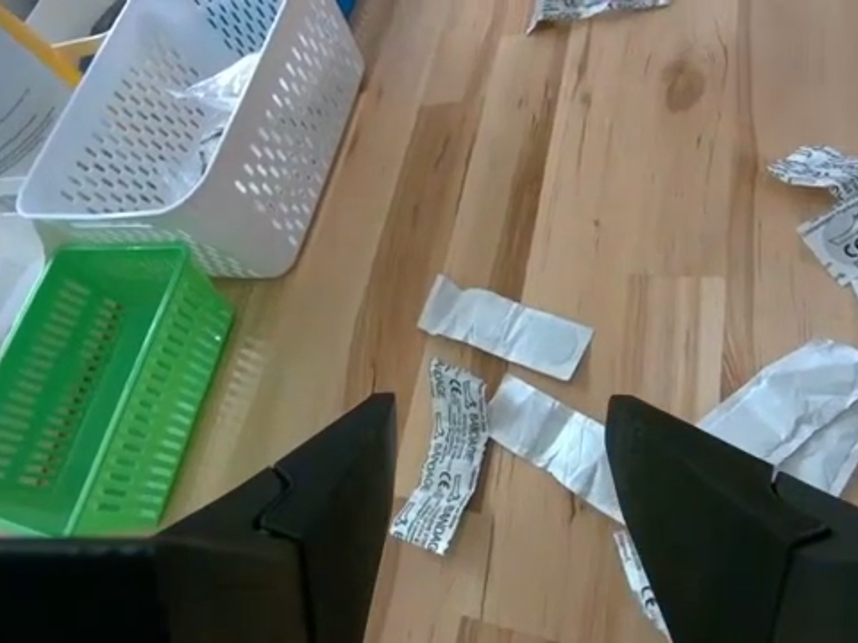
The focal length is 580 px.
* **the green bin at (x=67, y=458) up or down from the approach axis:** down
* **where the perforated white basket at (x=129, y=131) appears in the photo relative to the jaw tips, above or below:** above
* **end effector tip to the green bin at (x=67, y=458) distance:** 34.1 centimetres
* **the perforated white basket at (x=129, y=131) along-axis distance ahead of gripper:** 30.5 centimetres
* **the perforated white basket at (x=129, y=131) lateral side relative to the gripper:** left
